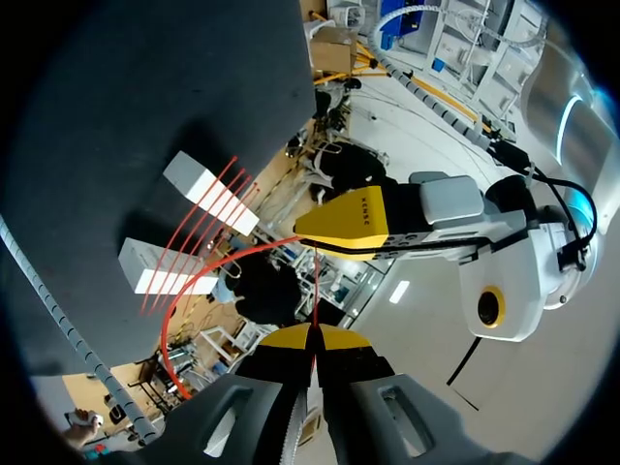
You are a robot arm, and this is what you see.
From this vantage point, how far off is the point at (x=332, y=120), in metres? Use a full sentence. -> Measured from the camera, the point at (x=332, y=120) is 2.360 m away.
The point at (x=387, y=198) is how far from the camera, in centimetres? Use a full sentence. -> The z-distance from the camera to the point at (x=387, y=198) is 9.2 cm.
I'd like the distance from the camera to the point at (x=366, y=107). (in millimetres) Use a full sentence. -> From the viewpoint of this photo, the point at (x=366, y=107) is 2308 mm away.
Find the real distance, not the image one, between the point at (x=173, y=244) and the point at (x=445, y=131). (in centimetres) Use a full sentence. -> The 3D distance between the point at (x=173, y=244) and the point at (x=445, y=131) comes to 267.4 cm.
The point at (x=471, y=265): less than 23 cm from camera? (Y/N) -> Y.
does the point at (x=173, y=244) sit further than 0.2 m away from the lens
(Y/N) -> Y.
